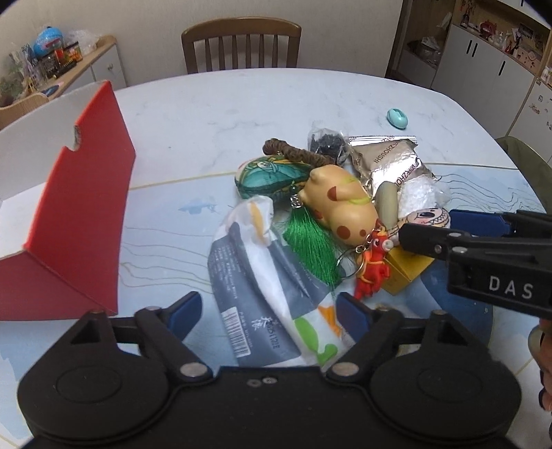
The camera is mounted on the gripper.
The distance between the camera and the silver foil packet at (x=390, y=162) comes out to 0.244 meters.
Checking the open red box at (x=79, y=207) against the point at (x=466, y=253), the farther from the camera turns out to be the open red box at (x=79, y=207).
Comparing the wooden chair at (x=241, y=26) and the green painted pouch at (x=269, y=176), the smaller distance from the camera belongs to the green painted pouch.
